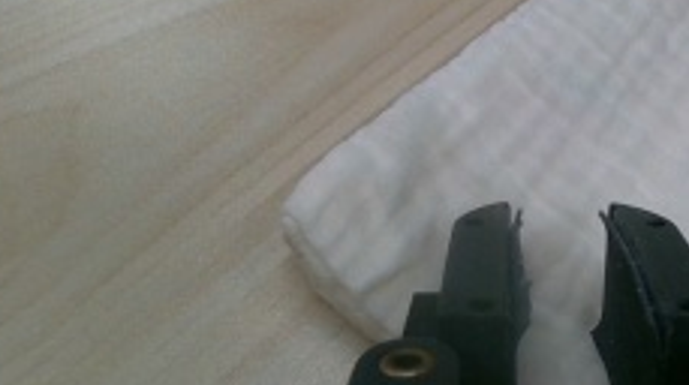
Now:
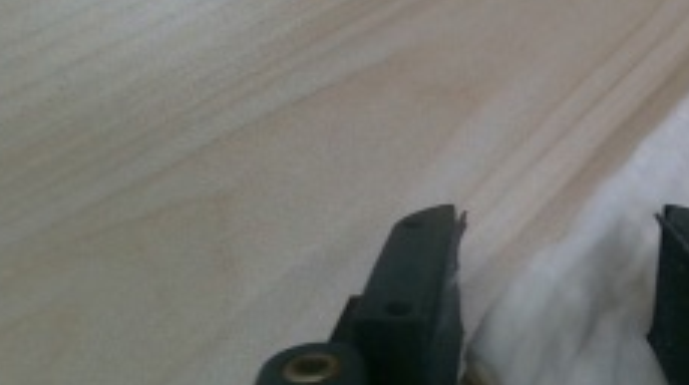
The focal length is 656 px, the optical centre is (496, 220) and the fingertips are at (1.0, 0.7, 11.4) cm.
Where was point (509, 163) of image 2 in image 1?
[354, 83]
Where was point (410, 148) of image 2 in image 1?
[258, 70]
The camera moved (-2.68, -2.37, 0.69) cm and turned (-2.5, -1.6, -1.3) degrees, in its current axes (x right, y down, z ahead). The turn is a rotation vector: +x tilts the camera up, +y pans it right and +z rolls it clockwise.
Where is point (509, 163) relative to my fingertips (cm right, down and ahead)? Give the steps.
Match in image 1: (354, 83)
Lens distortion: small
Without the rotation = (354, 83) rotated by (2.5, 1.6, 1.3) degrees = (375, 51)
Parallax in x = 375 - 509 = -134 px
Pixels from centre = 375 - 496 = -121 px
Depth = (focal length × move right - pixels from centre × move ahead) / parallax = (656 × (-2.68) - (-121) × 0.69) / (-134) = (-1758.08 - (-83.49)) / (-134) = -1674.59 / (-134) = 12.5 cm
Right of the camera = (x - centre x) × depth / focal length = (509 - 496) × 12.5 / 656 = 0.2 cm
Down from the camera = (y - centre y) × depth / focal length = (163 - 220) × 12.5 / 656 = -1.1 cm
From the fingertips = (right, down, depth) - fingertips = (0.2, -1.1, 12.5) - (1.0, 0.7, 11.4) = (-0.8, -1.8, 1.1) cm
Between the fingers? no
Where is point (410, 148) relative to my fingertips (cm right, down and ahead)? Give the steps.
Match in image 1: (258, 70)
Lens distortion: small
Without the rotation = (258, 70) rotated by (2.5, 1.6, 1.3) degrees = (280, 36)
Parallax in x = 280 - 410 = -130 px
Pixels from centre = 280 - 496 = -216 px
Depth = (focal length × move right - pixels from centre × move ahead) / parallax = (656 × (-2.68) - (-216) × 0.69) / (-130) = (-1758.08 - (-149.04)) / (-130) = -1609.04 / (-130) = 12.4 cm
Right of the camera = (x - centre x) × depth / focal length = (410 - 496) × 12.4 / 656 = -1.6 cm
Down from the camera = (y - centre y) × depth / focal length = (148 - 220) × 12.4 / 656 = -1.4 cm
From the fingertips = (right, down, depth) - fingertips = (-1.6, -1.4, 12.4) - (1.0, 0.7, 11.4) = (-2.6, -2.1, 1.0) cm
Between the fingers? no
